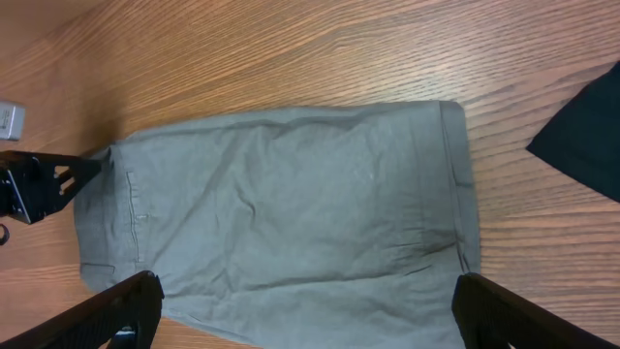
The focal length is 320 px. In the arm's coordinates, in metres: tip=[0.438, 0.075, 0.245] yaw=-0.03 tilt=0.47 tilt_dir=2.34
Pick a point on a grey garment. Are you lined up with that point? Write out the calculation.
Grey garment: pixel (294, 211)
Going straight down, the gripper lands at: (388, 183)
Gap right in the picture ~ -0.104 m
Gap up in the picture ~ -0.038 m
Picture right, in the arm's axes = (cos(yaw), sin(yaw)) = (cos(-0.03), sin(-0.03)) = (1.000, -0.030)
Picture up, in the arm's axes = (-sin(yaw), cos(yaw)) = (0.030, 1.000)
Move = gap right * picture right + gap up * picture up = -0.104 * (1.000, -0.030) + (-0.038) * (0.030, 1.000) = (-0.105, -0.035) m
Goal = tip + move = (0.438, 0.075) + (-0.105, -0.035) = (0.333, 0.040) m
Length of the move = sqrt((-0.105)**2 + (-0.035)**2) = 0.111 m
Lined up (within 0.02 m)? 0.111 >= 0.02, so no
